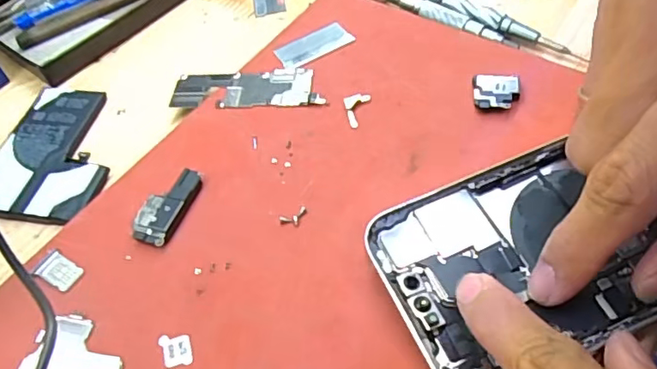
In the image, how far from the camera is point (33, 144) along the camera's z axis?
0.869ft

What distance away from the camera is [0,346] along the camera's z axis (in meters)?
0.20

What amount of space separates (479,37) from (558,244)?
14.2cm

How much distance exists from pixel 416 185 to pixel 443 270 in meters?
0.05

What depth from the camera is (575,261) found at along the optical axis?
0.549ft

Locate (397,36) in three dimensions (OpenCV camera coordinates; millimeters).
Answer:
(35, -75, 284)

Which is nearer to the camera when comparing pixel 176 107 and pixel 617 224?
pixel 617 224

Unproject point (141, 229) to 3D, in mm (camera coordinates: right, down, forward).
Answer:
(-73, 18, 221)

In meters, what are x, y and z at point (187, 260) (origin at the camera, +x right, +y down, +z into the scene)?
(-0.054, 0.029, 0.215)

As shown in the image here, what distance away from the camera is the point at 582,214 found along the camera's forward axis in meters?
0.16

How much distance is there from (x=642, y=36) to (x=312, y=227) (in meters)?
0.13

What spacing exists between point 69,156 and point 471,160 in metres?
0.18

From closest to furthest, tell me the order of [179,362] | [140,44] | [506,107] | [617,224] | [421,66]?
[617,224] < [179,362] < [506,107] < [421,66] < [140,44]

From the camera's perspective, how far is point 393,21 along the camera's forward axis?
29.3 cm

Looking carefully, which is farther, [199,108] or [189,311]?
[199,108]

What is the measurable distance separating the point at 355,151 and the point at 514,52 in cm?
9.6

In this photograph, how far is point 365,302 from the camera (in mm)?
198

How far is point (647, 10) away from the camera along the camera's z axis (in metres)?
0.16

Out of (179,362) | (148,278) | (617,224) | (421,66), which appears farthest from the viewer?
(421,66)

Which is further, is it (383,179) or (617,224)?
(383,179)

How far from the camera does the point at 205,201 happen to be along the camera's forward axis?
0.761ft

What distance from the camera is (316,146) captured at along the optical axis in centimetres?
24.5

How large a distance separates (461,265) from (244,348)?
8.0cm
